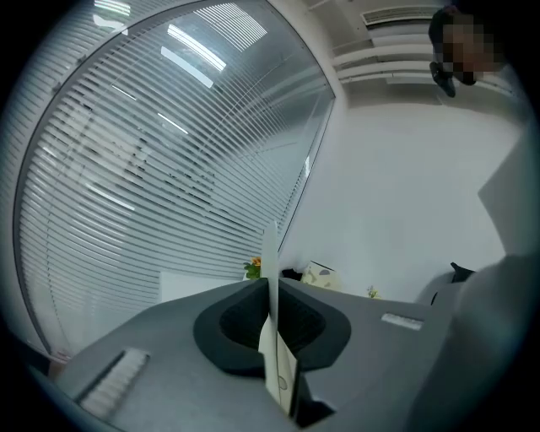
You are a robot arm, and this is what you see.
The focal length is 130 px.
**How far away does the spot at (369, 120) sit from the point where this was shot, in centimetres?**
~84.3 centimetres.

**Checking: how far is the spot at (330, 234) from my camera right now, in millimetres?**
~763 millimetres.

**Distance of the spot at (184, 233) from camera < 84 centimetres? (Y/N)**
Y.

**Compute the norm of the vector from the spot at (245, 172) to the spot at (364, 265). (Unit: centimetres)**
~77.7 centimetres.

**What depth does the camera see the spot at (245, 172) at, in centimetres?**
~48.1 centimetres.

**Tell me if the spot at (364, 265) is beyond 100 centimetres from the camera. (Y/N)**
N.

